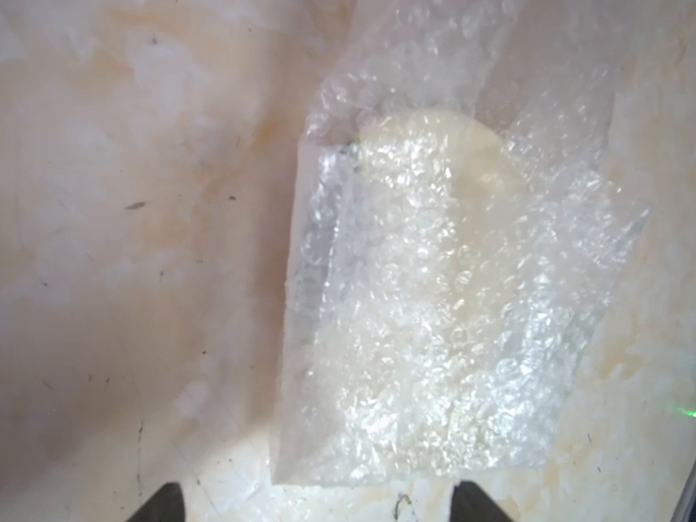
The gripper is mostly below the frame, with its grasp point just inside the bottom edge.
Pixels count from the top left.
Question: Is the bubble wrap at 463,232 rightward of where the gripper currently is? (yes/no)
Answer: yes

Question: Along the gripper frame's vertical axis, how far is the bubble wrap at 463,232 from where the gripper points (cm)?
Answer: up: 4.8 centimeters

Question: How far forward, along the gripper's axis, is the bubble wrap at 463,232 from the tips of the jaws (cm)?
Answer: 6.8 centimeters

